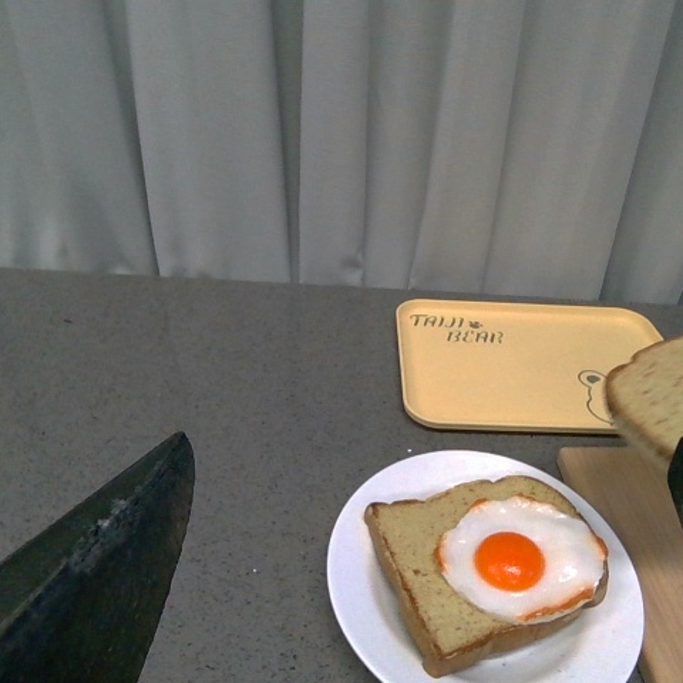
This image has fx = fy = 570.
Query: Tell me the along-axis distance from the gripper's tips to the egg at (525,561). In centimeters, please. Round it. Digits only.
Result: 15
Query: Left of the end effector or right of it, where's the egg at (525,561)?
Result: right
